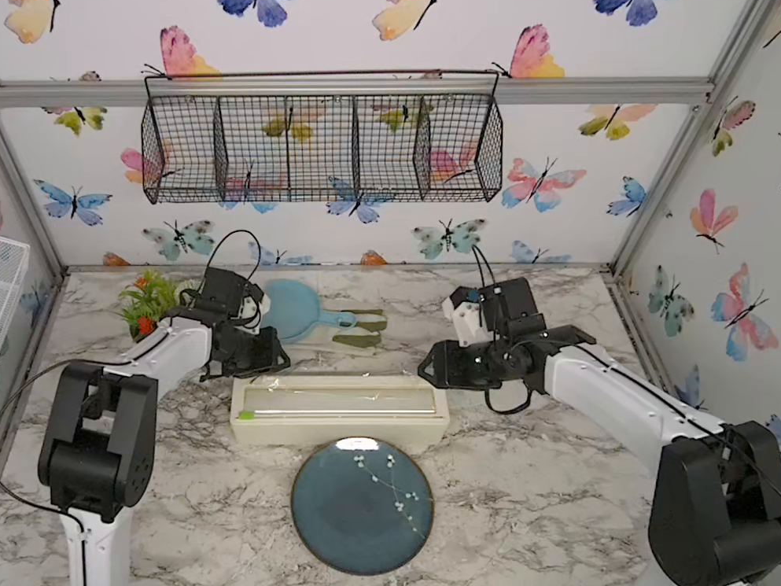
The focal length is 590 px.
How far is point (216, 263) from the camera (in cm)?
127.4
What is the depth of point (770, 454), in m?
0.482
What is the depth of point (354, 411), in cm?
93.6
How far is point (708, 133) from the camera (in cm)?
99.6
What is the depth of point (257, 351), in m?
0.904
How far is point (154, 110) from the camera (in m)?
0.956
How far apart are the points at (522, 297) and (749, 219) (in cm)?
50.5
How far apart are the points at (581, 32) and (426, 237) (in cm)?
44.5
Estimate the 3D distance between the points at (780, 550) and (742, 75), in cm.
76.8
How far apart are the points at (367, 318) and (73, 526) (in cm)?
69.4
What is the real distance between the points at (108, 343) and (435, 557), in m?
0.684
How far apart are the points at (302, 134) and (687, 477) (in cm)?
75.0
